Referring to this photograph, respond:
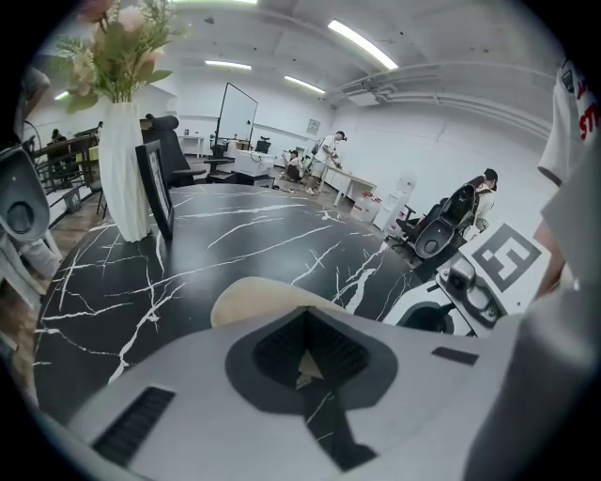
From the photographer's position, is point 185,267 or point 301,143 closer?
point 185,267

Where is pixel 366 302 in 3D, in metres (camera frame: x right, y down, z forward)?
(0.108, 0.109, 0.214)

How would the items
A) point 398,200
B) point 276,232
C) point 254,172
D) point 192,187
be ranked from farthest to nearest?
point 398,200 > point 254,172 > point 192,187 > point 276,232

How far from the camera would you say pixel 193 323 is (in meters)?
0.12

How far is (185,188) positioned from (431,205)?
3309mm

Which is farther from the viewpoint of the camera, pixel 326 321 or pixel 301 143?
pixel 301 143

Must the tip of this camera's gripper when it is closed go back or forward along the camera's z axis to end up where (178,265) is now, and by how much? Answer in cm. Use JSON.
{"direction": "forward", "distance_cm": 5.5}

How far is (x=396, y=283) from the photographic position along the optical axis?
0.28m

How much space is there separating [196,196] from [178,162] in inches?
44.28

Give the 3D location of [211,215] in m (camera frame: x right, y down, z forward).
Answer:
(-0.205, -0.052, 0.285)

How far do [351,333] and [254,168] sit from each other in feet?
5.39

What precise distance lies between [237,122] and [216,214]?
2834mm

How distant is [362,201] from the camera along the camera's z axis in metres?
2.78

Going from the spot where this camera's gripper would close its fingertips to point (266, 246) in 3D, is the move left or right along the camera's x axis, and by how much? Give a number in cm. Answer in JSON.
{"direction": "left", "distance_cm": 7.6}

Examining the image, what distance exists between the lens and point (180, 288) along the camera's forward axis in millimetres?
141

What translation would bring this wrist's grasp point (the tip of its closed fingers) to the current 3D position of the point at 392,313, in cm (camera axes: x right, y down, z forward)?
(9.8, 3.4, 2.7)

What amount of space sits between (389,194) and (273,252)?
322.7 cm

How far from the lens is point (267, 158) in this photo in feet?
4.86

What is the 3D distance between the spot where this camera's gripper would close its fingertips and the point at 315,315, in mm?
16

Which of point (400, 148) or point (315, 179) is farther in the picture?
point (315, 179)

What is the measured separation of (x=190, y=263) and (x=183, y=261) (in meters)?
0.01

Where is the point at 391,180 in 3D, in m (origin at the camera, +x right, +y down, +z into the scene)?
(2.028, -1.322, 2.793)

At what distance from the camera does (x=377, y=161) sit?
3048 mm

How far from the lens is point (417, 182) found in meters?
2.28

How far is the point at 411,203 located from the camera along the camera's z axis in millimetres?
2413

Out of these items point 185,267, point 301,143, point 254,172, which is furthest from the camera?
point 301,143

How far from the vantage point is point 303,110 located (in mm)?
4162
